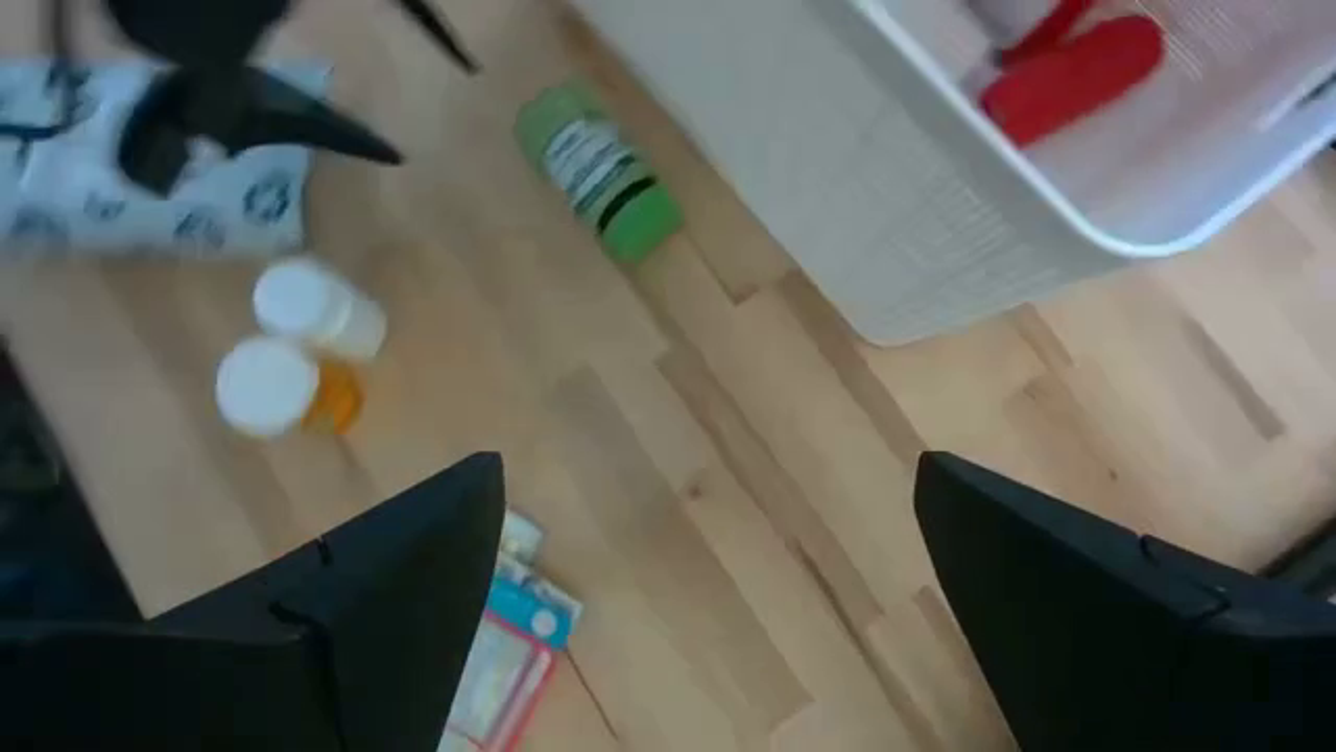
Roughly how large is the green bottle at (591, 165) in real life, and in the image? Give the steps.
Physical span ≈ 10.2 cm
Edge pixels: (536, 98), (656, 245)
Span in the image = sqrt((656 - 536)^2 + (245 - 98)^2) = 190 px
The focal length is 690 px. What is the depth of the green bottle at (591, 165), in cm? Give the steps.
Depth = focal length * physical span / span in the image = 690 * 10.2 / 190 = 37.0 cm
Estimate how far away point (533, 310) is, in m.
0.387
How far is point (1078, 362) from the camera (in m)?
0.383
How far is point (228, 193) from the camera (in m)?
0.341
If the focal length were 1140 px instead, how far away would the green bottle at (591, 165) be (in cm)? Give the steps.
Depth = focal length * physical span / span in the image = 1140 * 10.2 / 190 = 61.2 cm
